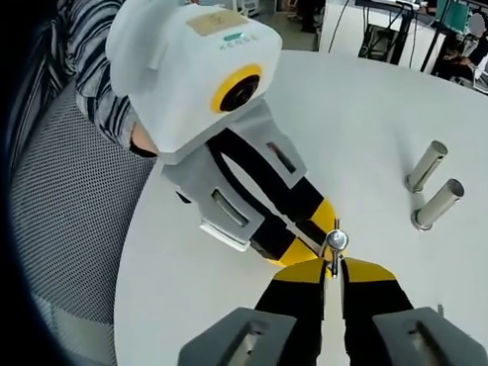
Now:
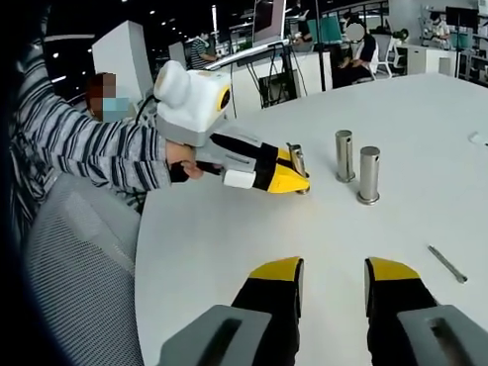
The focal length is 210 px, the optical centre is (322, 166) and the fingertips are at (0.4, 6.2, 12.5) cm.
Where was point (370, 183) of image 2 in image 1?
[433, 213]
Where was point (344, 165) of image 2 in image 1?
[420, 175]
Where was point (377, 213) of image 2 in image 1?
[422, 242]
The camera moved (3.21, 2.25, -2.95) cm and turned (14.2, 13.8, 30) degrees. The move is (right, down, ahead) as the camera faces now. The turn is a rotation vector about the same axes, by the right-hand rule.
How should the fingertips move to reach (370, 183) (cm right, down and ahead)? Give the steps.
Same point in image 1: (433, 213)
Lens distortion: too large to triangulate
Depth ≈ 21.6 cm
Right of the camera = (x − centre x) × depth ÷ focal length = (370 − 322) × 21.6 ÷ 210 = 4.9 cm
Down from the camera = (y − centre y) × depth ÷ focal length = (183 − 166) × 21.6 ÷ 210 = 1.7 cm
From the fingertips = (right, down, depth) − fingertips = (4.9, 1.7, 21.6) − (0.4, 6.2, 12.5) = (4.5, -4.5, 9.1) cm
Would closing now pinch that exact spot? no
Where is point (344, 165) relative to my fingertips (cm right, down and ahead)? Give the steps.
Same point in image 1: (420, 175)
Lens distortion: too large to triangulate
Depth ≈ 25.5 cm
Right of the camera = (x − centre x) × depth ÷ focal length = (344 − 322) × 25.5 ÷ 210 = 2.7 cm
Down from the camera = (y − centre y) × depth ÷ focal length = (165 − 166) × 25.5 ÷ 210 = -0.1 cm
From the fingertips = (right, down, depth) − fingertips = (2.7, -0.1, 25.5) − (0.4, 6.2, 12.5) = (2.3, -6.3, 13.0) cm
Would closing now pinch that exact spot? no
